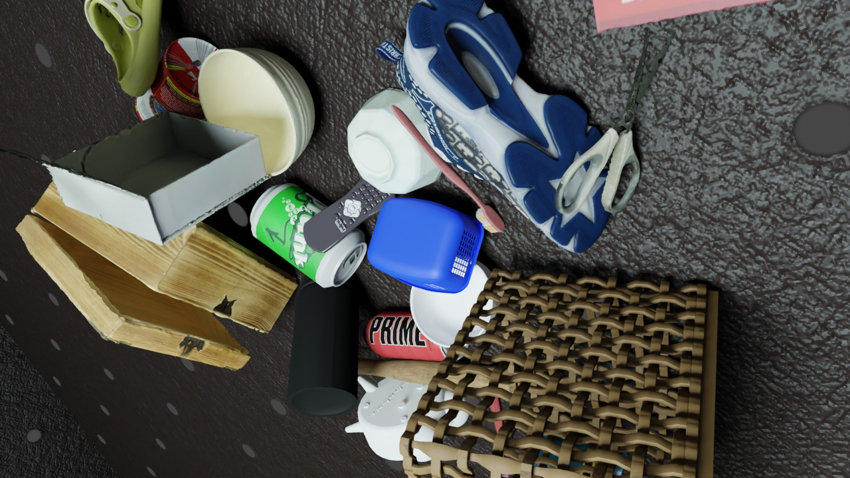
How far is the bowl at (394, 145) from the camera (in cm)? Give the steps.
Opposite edges: (371, 97), (408, 193)
True span ≈ 11.1 cm
Span in pixels = √((408 - 371)² + (193 - 97)²) = 103 px
Focal length ≈ 610 px
Depth = focal length × true span / span in pixels = 610 × 11.1 / 103 = 65.7 cm
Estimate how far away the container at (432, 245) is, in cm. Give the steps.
Opposite edges: (374, 228), (476, 261)
True span ≈ 11.8 cm
Span in pixels = √((476 - 374)² + (261 - 228)²) = 107 px
Depth = focal length × true span / span in pixels = 610 × 11.8 / 107 = 67.3 cm
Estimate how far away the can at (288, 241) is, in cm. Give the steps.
Opposite edges: (258, 199), (356, 269)
True span ≈ 15.7 cm
Span in pixels = √((356 - 258)² + (269 - 199)²) = 120 px
Depth = focal length × true span / span in pixels = 610 × 15.7 / 120 = 79.8 cm
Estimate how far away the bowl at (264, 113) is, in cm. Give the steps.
Opposite edges: (205, 58), (307, 146)
True span ≈ 15.9 cm
Span in pixels = √((307 - 205)² + (146 - 58)²) = 135 px
Depth = focal length × true span / span in pixels = 610 × 15.9 / 135 = 71.8 cm
